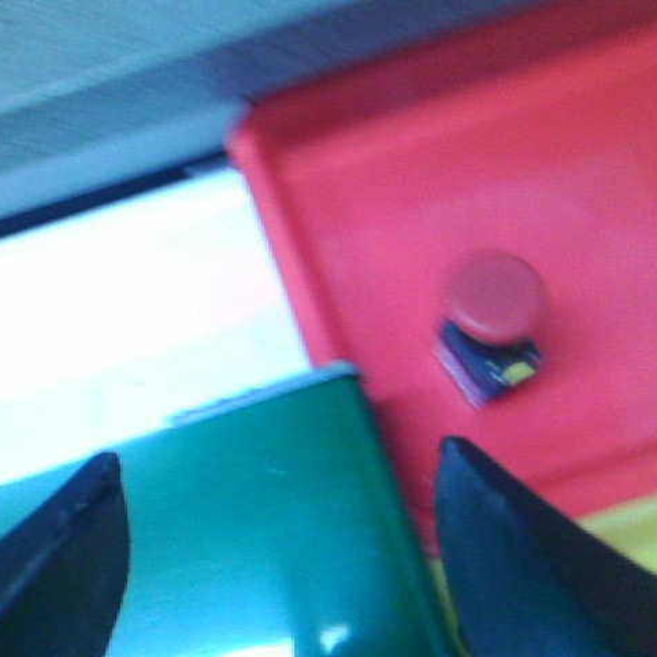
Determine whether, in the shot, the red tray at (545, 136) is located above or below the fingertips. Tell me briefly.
In the shot, the red tray at (545, 136) is above the fingertips.
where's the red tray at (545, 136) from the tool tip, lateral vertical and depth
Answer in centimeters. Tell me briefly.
15.0cm right, 3.0cm up and 29.9cm forward, relative to the hand.
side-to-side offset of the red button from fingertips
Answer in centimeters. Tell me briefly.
Approximately 8.3cm right.
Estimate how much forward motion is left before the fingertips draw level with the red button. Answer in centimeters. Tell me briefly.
Around 15.4cm forward.
